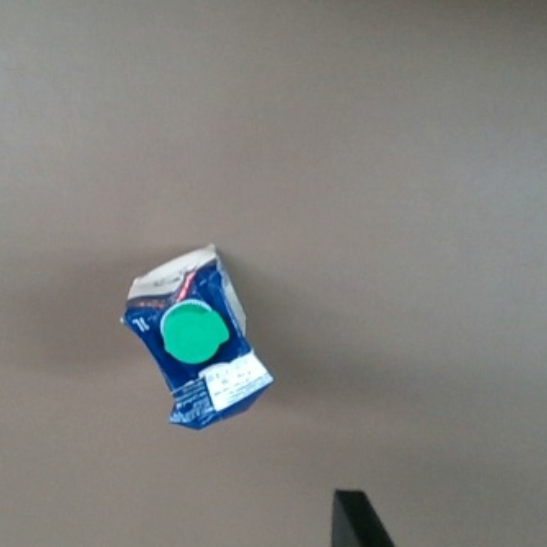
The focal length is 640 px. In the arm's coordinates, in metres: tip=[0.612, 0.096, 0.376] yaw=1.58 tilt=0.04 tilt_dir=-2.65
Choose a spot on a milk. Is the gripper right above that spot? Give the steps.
Milk: pixel (197, 343)
Spot straight below the gripper: (177, 357)
Offset right in the picture ≈ 0.010 m
Offset up in the picture ≈ 0.008 m
Picture right, in the arm's axes = (cos(yaw), sin(yaw)) = (cos(1.58), sin(1.58)) = (-0.009, 1.000)
Picture up, in the arm's axes = (-sin(yaw), cos(yaw)) = (-1.000, -0.009)
Move = offset right × picture right + offset up × picture up = 0.010 × (-0.009, 1.000) + 0.008 × (-1.000, -0.009) = (-0.008, 0.010) m
New position = tip + move = (0.612, 0.096) + (-0.008, 0.010) = (0.604, 0.106) m
Distance to move = √((-0.008)² + 0.010²) = 0.013 m
Lined up (within 0.02 m)? 0.013 < 0.02, so yes
